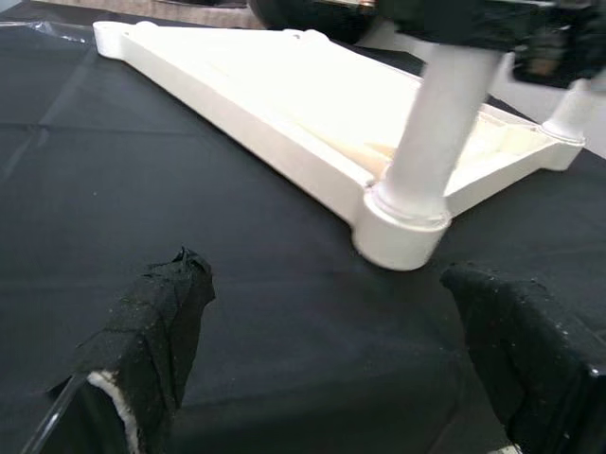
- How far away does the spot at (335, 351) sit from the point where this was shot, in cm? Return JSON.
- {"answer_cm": 17.7}
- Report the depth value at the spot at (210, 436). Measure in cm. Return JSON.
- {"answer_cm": 14.5}
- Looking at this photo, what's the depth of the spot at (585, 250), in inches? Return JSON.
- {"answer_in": 12.2}
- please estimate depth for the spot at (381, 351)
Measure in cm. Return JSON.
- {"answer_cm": 18.3}
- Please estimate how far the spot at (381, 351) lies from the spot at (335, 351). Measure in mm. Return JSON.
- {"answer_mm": 22}
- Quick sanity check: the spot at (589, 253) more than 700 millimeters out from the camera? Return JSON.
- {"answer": false}
